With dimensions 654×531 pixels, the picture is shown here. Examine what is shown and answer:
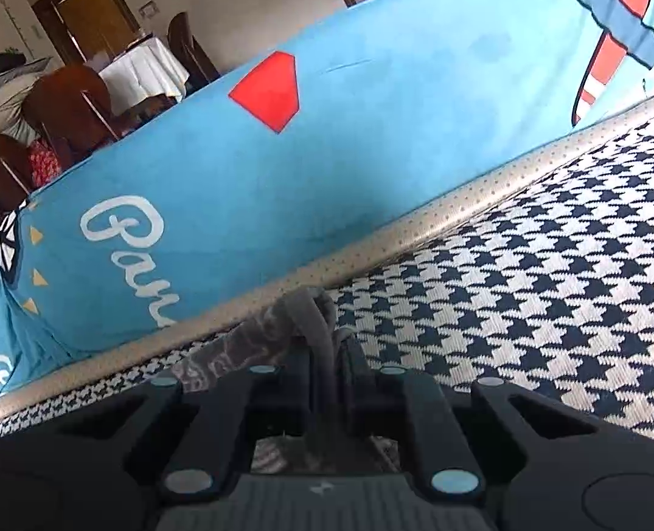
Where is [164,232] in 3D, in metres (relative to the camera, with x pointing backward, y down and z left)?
(-0.369, -0.027, 0.138)

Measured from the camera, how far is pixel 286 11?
3.42 metres

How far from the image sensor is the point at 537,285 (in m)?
0.24

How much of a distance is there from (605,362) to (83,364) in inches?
17.51

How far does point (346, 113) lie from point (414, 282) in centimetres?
13.7

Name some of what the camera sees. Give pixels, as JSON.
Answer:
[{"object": "garment", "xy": [317, 337]}]

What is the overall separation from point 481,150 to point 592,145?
8.9 cm

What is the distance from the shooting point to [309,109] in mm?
332

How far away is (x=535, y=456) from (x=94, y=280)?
0.41m

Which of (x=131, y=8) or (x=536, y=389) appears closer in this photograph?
(x=536, y=389)

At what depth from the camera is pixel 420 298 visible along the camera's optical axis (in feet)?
0.93

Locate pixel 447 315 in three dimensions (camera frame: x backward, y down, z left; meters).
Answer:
(-0.260, 0.030, -0.071)

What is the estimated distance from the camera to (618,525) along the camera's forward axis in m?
0.04

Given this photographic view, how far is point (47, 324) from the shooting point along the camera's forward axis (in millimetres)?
408

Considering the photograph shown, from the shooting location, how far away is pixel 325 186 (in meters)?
0.35

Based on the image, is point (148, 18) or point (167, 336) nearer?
point (167, 336)

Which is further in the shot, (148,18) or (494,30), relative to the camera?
(148,18)

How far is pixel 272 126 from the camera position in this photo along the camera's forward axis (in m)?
0.34
